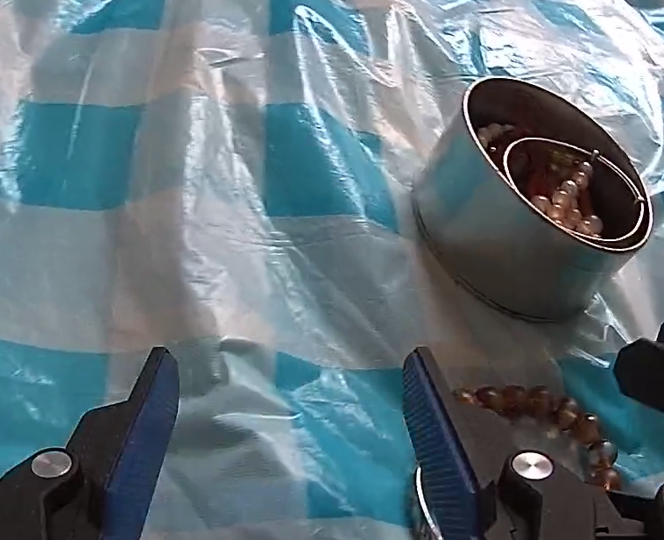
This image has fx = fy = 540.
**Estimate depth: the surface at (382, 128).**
24 centimeters.

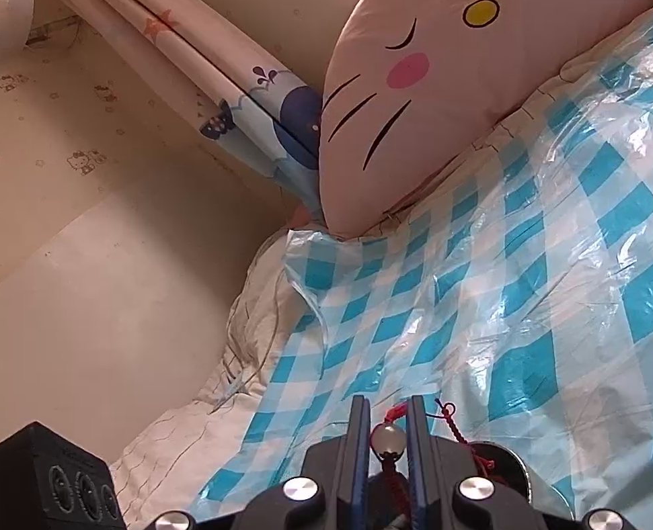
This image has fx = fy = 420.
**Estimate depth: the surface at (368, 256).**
83 centimeters.

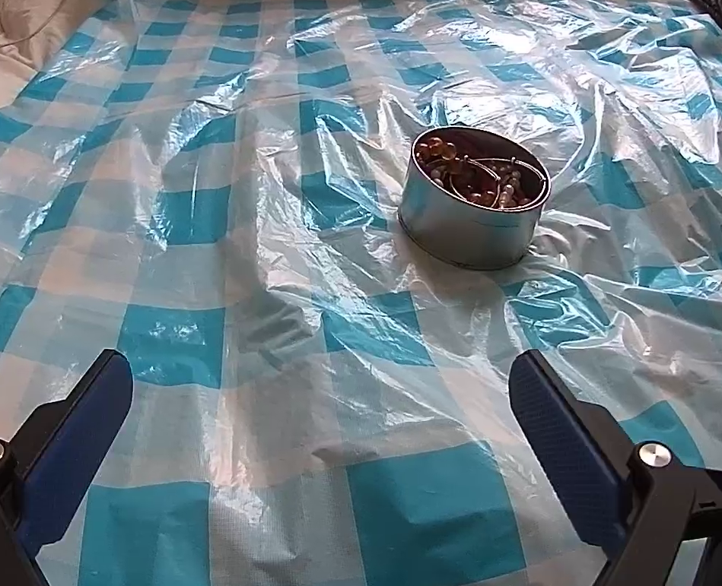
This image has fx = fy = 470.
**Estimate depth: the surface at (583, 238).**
31 centimeters.

